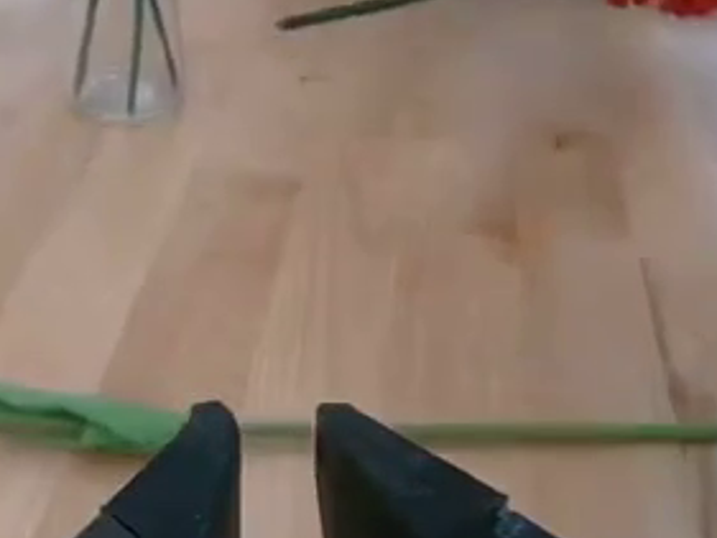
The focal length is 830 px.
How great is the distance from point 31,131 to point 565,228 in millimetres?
249

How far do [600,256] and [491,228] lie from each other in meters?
0.04

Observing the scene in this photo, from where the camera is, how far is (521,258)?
0.36 m

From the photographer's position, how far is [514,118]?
0.45 m

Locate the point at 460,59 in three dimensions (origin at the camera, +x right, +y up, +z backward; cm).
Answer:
(5.4, 11.7, -49.1)

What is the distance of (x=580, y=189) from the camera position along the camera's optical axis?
1.323 ft

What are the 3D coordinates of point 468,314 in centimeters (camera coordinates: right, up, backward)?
(4.0, -1.8, -32.7)

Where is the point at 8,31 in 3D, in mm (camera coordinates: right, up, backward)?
(-202, 139, -458)

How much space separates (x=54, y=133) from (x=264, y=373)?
0.18 m

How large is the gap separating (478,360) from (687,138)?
0.682ft

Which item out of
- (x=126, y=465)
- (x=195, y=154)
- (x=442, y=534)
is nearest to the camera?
(x=442, y=534)

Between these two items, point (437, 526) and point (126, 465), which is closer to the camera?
point (437, 526)

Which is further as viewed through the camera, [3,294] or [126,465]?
[3,294]

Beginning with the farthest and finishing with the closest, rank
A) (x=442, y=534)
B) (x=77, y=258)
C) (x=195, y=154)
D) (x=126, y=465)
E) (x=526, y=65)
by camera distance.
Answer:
1. (x=526, y=65)
2. (x=195, y=154)
3. (x=77, y=258)
4. (x=126, y=465)
5. (x=442, y=534)

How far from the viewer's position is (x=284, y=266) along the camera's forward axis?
0.33 metres

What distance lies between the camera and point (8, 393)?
0.840ft

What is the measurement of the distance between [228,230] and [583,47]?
0.902ft

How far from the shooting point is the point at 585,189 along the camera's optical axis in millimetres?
404

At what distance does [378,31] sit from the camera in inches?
19.96

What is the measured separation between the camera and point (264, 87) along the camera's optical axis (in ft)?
1.45

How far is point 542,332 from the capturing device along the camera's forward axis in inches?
12.76

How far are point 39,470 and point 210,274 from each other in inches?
4.29

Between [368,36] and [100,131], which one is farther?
[368,36]
